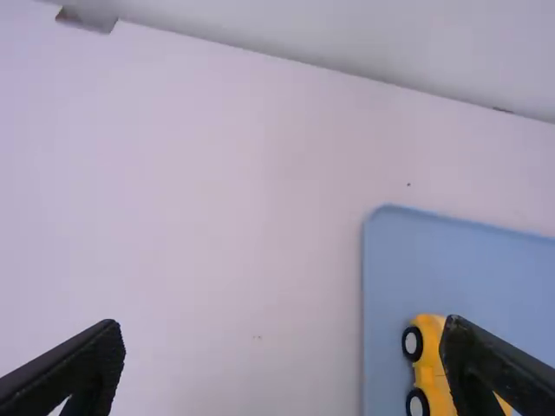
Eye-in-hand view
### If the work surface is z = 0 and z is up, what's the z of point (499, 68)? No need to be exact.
Relative to the work surface, the height of point (499, 68) is 5 cm.

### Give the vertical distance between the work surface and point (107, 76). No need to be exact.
Relative to the work surface, the height of point (107, 76) is 0 cm.

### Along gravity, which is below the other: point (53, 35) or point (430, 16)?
The one that's lower is point (53, 35).

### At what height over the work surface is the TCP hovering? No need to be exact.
The tool tip's height over the work surface is 19 cm.

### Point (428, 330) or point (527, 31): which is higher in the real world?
Of point (428, 330) and point (527, 31), point (527, 31) is higher.

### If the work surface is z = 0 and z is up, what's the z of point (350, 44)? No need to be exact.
Point (350, 44) is 3 cm above the work surface.

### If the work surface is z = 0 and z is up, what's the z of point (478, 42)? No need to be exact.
Relative to the work surface, the height of point (478, 42) is 7 cm.

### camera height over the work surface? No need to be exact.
The camera is 29 cm above the work surface.

